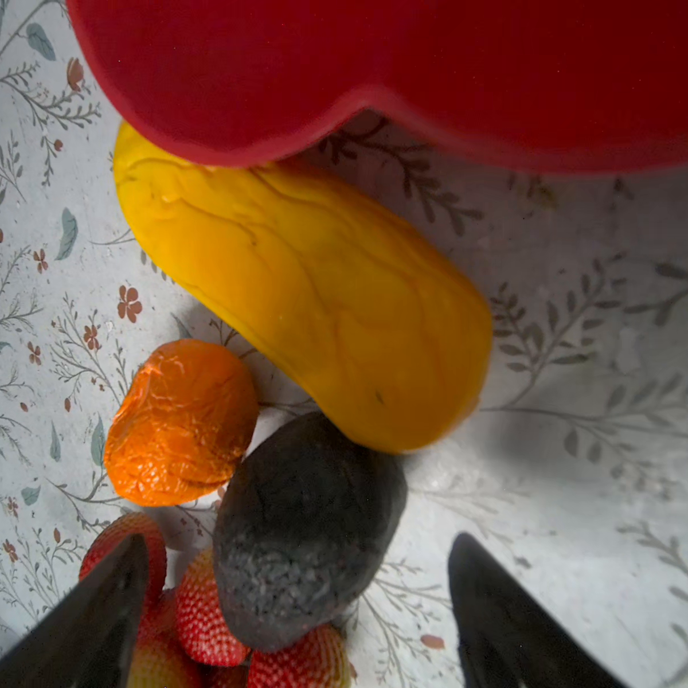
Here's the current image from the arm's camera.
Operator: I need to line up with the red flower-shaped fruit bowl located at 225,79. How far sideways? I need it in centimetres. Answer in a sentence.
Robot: Lining my fingers up with the red flower-shaped fruit bowl located at 225,79 takes a sideways move of 1.6 centimetres left.
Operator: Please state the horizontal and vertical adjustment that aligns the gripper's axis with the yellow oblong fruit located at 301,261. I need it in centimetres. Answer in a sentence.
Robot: The alignment correction needed for the yellow oblong fruit located at 301,261 in the gripper's frame is 0.1 centimetres right and 6.3 centimetres up.
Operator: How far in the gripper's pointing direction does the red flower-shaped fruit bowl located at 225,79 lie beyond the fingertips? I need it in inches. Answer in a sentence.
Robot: Along where the gripper points, the separation between its tips and the red flower-shaped fruit bowl located at 225,79 is 1.7 inches.
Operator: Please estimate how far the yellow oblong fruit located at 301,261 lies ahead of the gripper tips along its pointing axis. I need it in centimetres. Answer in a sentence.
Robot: In the pointing direction, the distance still to close between the jaws and the yellow oblong fruit located at 301,261 is 2.0 centimetres.
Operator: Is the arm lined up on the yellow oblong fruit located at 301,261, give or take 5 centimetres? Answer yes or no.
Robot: no
